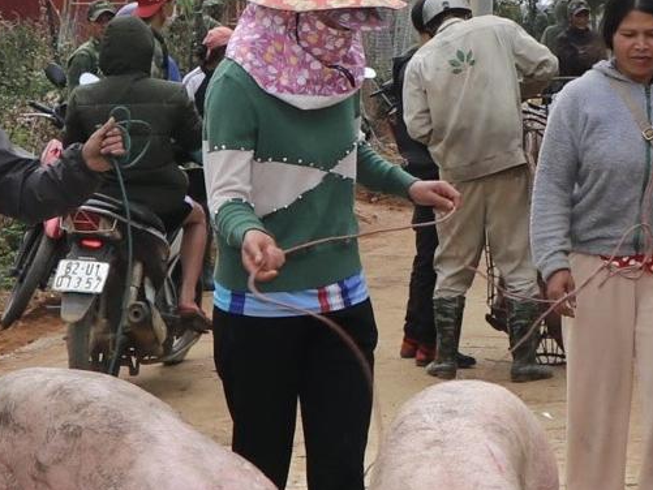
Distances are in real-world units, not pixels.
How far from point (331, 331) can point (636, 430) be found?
4037 millimetres

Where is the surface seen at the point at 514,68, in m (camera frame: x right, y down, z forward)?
(1.01, -0.95, 10.29)

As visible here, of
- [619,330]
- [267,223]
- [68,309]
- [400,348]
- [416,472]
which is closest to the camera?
[416,472]

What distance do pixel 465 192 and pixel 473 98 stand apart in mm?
526

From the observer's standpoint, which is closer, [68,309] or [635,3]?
[635,3]

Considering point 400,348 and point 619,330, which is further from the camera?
point 400,348

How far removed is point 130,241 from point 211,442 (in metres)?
4.82

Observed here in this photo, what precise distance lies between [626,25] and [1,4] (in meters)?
19.5

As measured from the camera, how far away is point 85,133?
9632mm

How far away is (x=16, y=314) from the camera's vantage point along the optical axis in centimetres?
1015

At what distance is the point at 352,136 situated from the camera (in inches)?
224

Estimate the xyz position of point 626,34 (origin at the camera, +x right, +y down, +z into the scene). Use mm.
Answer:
(1034, -730, 6557)

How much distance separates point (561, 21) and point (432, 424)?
12.9 meters

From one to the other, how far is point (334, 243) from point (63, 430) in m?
1.07

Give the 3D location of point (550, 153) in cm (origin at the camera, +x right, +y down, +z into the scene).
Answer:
(80, -33, 682)

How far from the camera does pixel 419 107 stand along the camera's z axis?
10284 millimetres

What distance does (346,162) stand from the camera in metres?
5.66

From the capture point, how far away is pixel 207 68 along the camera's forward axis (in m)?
10.5

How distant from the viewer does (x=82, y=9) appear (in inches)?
936

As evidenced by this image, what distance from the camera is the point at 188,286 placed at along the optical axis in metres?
10.3

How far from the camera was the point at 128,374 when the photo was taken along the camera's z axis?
1098 centimetres

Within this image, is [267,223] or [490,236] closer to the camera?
[267,223]

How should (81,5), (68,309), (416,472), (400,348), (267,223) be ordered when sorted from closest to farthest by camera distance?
(416,472) < (267,223) < (68,309) < (400,348) < (81,5)
